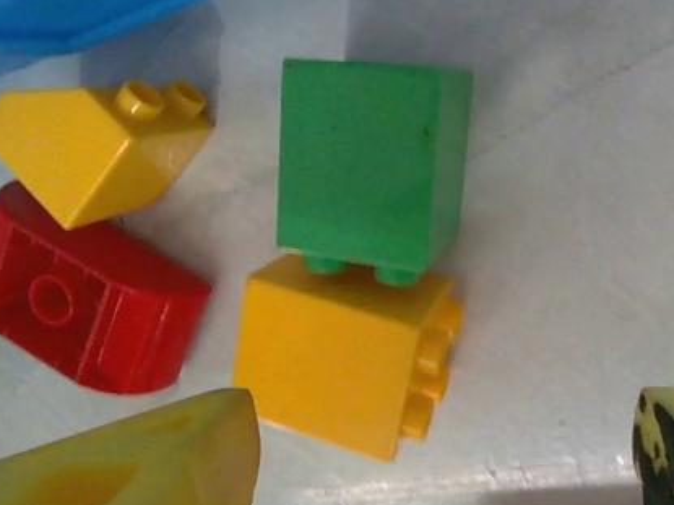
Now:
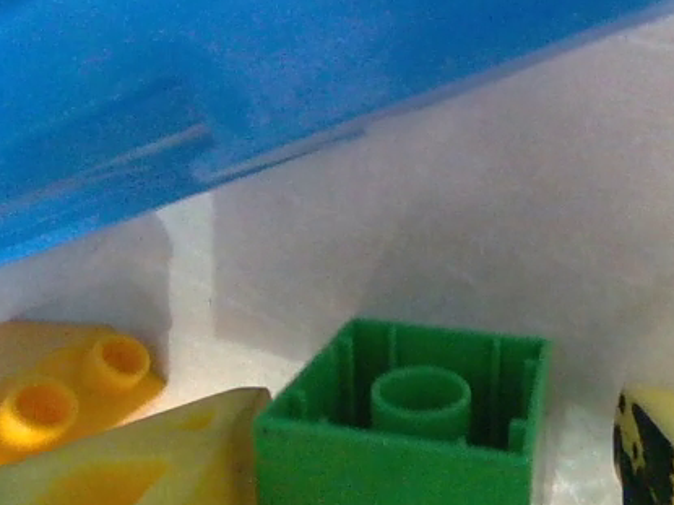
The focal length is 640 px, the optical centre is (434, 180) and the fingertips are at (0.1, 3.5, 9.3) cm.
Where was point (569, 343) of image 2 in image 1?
[482, 70]
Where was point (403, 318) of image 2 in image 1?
[379, 60]
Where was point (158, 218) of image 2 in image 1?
[215, 5]
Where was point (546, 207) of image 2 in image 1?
out of view
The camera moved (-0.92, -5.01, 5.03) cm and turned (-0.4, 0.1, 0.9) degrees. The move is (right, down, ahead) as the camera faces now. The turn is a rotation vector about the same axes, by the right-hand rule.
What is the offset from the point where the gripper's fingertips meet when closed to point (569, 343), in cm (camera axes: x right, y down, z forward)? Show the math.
In image 1: (482, 70)
Lens distortion: small
Without the rotation = (482, 70) rotated by (0.4, -0.1, -0.9) degrees = (479, 65)
Shift in y = 65 - 343 = -278 px
Pixels from centre = 65 - 180 = -115 px
Depth = (focal length × move down - pixels from centre × move ahead) / shift = (640 × (-5.01) - (-115) × 5.03) / (-278) = (-3206.4 - (-578.45)) / (-278) = -2627.95 / (-278) = 9.5 cm
Right of the camera = (x - centre x) × depth / focal length = (569 - 434) × 9.5 / 640 = 2.0 cm
Down from the camera = (y - centre y) × depth / focal length = (343 - 180) × 9.5 / 640 = 2.4 cm
From the fingertips = (right, down, depth) - fingertips = (2.0, 2.4, 9.5) - (0.1, 3.5, 9.3) = (1.9, -1.1, 0.2) cm
Between the fingers? maybe
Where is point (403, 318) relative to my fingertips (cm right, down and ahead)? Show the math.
In image 1: (379, 60)
Lens distortion: small
Without the rotation = (379, 60) rotated by (0.4, -0.1, -0.9) degrees = (376, 56)
Shift in y = 56 - 318 = -262 px
Pixels from centre = 56 - 180 = -124 px
Depth = (focal length × move down - pixels from centre × move ahead) / shift = (640 × (-5.01) - (-124) × 5.03) / (-262) = (-3206.4 - (-623.72)) / (-262) = -2582.68 / (-262) = 9.9 cm
Right of the camera = (x - centre x) × depth / focal length = (403 - 434) × 9.9 / 640 = -0.5 cm
Down from the camera = (y - centre y) × depth / focal length = (318 - 180) × 9.9 / 640 = 2.1 cm
From the fingertips = (right, down, depth) - fingertips = (-0.5, 2.1, 9.9) - (0.1, 3.5, 9.3) = (-0.6, -1.4, 0.6) cm
Between the fingers? maybe
